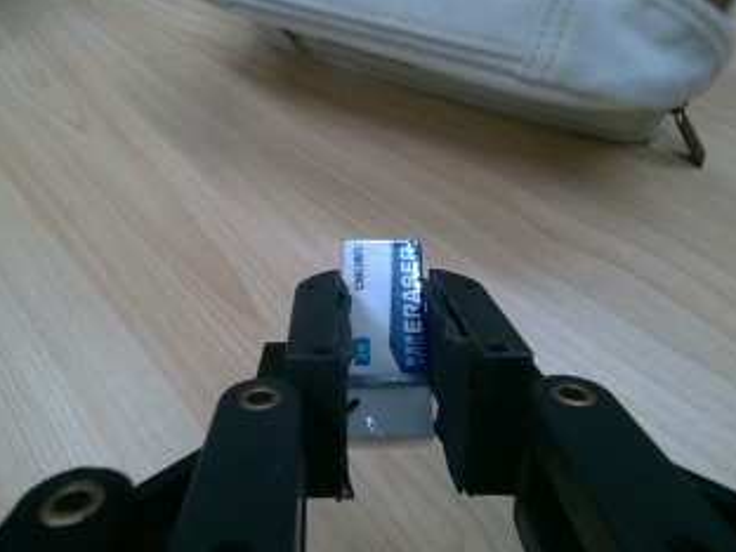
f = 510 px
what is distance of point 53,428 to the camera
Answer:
About 17 cm.
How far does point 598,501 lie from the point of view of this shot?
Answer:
About 5 cm.
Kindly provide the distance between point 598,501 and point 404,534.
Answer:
About 11 cm.
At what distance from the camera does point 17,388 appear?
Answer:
About 18 cm.
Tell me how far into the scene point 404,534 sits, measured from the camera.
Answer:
About 15 cm.
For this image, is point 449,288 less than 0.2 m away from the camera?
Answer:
Yep.
